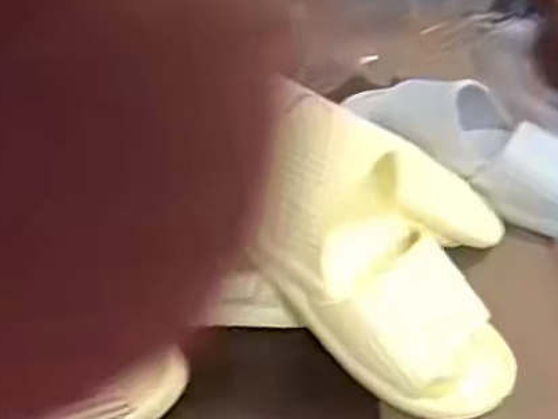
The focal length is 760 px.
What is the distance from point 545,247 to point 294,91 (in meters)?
0.252

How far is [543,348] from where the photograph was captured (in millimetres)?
550

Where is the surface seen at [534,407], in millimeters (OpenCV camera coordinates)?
(170, 132, 499)

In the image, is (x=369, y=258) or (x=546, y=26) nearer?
(x=369, y=258)

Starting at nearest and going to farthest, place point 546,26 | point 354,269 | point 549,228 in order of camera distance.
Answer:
point 354,269 < point 549,228 < point 546,26

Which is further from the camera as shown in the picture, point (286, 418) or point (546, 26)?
point (546, 26)

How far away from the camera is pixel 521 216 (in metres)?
0.644

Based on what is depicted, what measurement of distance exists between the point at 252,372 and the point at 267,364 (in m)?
0.012

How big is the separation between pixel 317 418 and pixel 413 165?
0.248 metres

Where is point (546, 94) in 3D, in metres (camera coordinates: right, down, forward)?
(0.296, -0.127, 0.828)

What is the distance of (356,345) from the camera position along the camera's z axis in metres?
0.491

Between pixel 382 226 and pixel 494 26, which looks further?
pixel 494 26

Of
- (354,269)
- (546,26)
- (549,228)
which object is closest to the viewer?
(354,269)

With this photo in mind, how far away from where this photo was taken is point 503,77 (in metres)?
0.854

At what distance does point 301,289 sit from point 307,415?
87mm

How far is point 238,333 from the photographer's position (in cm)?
52.6

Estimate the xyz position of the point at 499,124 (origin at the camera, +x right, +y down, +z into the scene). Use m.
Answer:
(0.204, -0.079, 0.695)

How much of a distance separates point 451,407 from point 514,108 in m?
0.424

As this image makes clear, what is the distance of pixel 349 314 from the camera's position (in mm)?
485

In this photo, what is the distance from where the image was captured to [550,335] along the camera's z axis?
22.08 inches

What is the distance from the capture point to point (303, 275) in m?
0.496

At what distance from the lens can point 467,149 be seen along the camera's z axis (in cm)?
66.3

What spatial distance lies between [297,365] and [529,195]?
265mm
